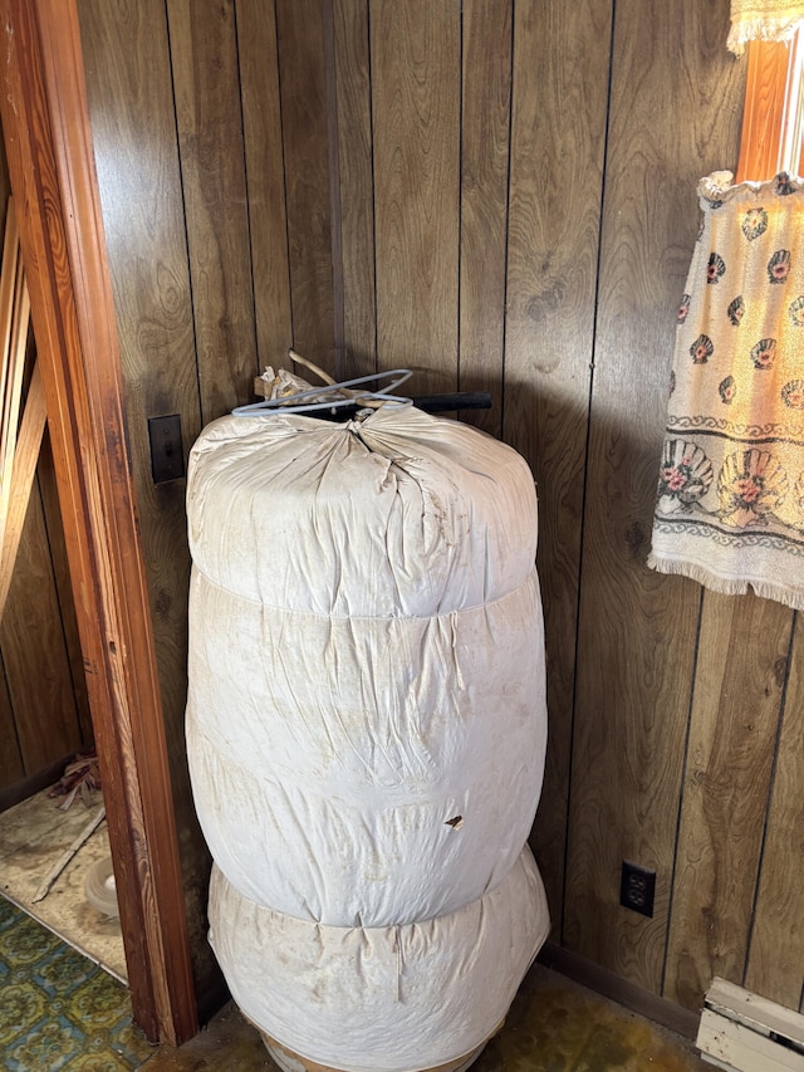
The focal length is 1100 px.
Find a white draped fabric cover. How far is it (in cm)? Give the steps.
Position in the image: (367, 725)
Endpoints: (352, 424), (387, 1067)
Span in pixels = √((387 - 352)² + (1067 - 424)²) = 644 px
Real span ≈ 112.0 cm
Depth = focal length · real span / span in pixels = 1100 · 112.0 / 644 = 191.3 cm
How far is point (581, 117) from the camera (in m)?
2.067
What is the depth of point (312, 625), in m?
1.840
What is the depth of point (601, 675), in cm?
233.7
